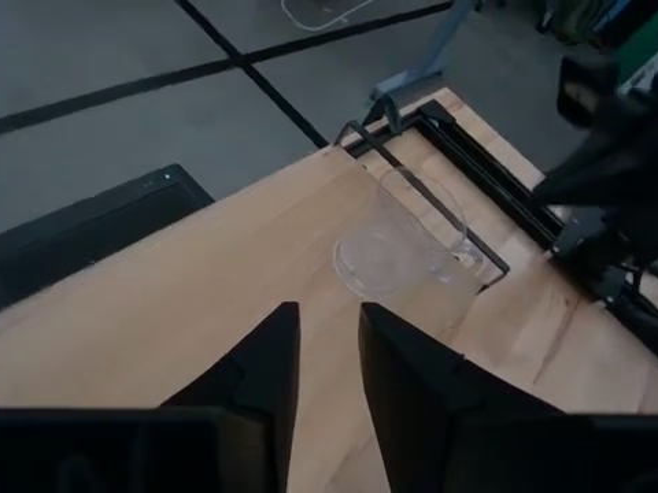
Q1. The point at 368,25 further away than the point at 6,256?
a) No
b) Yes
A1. b

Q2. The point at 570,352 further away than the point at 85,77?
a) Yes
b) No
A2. b

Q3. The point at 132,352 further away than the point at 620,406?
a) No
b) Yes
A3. a

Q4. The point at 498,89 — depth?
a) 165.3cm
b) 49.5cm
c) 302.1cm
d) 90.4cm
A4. c

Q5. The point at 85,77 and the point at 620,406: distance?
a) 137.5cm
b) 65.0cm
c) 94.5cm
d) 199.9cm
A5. d

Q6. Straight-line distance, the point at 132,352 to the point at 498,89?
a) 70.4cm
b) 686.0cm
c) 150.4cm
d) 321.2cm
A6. d

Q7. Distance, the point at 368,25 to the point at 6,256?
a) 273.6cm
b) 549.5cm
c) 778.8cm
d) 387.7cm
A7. a

